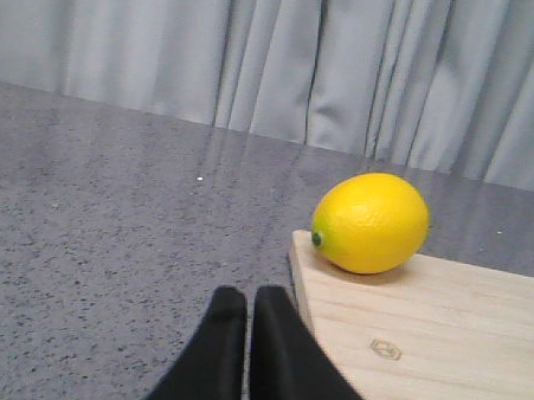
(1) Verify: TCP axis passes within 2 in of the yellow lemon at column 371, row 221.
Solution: No
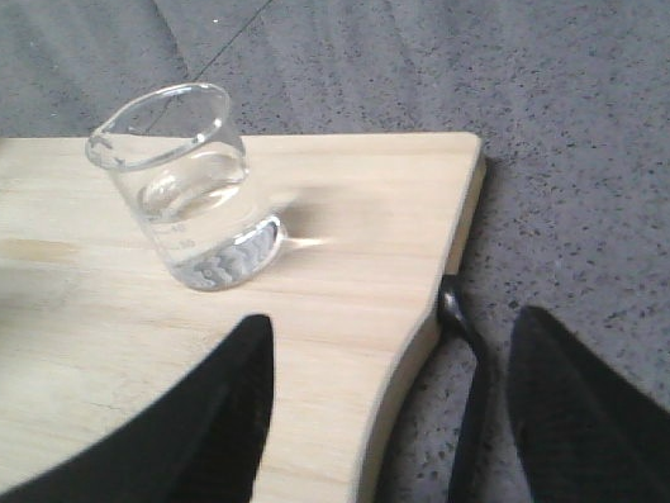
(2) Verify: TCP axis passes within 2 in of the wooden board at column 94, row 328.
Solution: No
